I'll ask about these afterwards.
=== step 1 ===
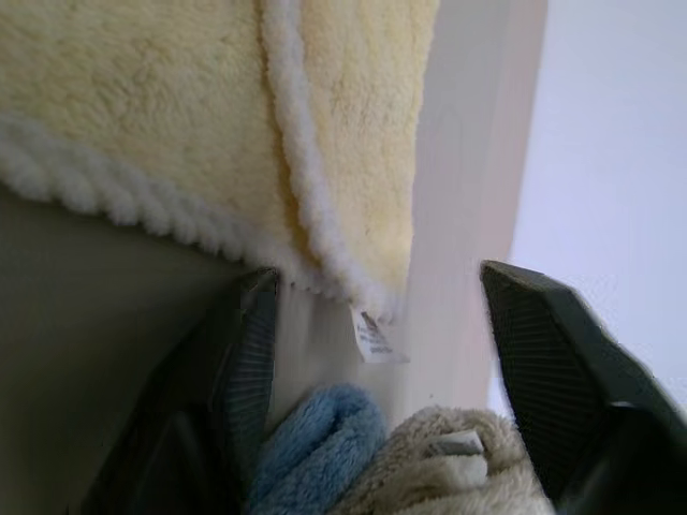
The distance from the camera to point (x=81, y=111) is 2.4 in.
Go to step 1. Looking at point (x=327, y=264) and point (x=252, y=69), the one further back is point (x=327, y=264).
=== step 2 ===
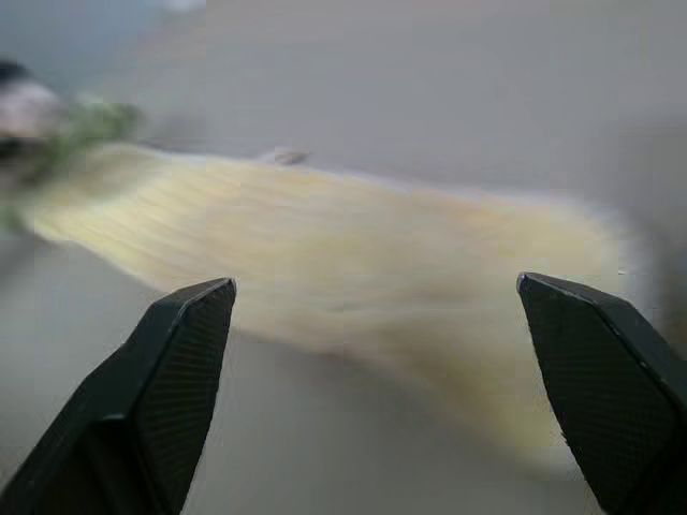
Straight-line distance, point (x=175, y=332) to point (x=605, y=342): 2.8 in.
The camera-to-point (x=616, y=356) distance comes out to 2.6 in.
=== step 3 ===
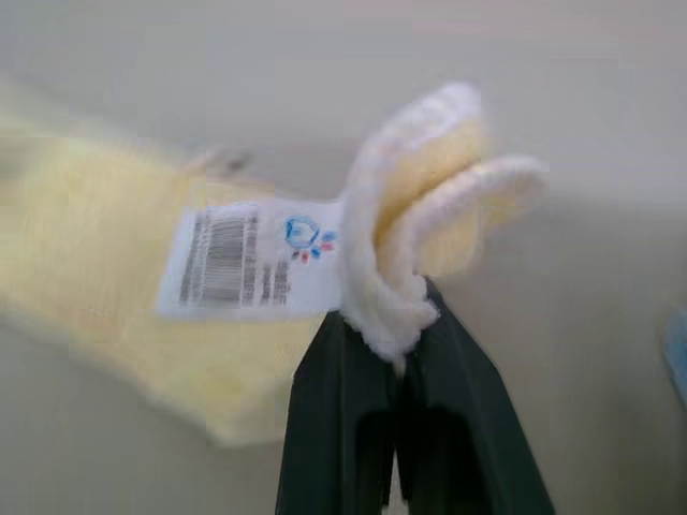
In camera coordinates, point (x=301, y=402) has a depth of 2.4 in.
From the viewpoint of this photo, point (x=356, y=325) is 2.7 in away.
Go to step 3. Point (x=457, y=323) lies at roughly 2.7 in from the camera.
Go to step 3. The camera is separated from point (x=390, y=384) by 2.5 in.
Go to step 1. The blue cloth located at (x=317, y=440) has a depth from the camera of 3.9 in.
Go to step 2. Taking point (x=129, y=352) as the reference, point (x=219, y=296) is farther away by 1.1 in.
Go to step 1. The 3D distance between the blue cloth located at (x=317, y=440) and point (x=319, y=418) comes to 0.2 in.
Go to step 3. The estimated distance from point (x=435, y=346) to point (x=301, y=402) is 0.9 in.
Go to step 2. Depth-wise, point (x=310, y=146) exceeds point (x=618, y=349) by 9.0 in.
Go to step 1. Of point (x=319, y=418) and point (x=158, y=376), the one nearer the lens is point (x=158, y=376).
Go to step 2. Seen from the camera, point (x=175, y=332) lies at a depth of 2.7 in.
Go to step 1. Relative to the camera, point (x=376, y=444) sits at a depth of 4.1 in.
